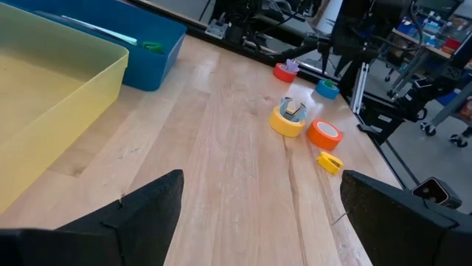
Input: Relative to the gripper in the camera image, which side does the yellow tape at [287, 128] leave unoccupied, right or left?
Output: left
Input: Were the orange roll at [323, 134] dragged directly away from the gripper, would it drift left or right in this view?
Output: right
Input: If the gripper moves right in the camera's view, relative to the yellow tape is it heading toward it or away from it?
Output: toward it
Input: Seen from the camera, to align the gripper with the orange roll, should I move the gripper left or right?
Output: right
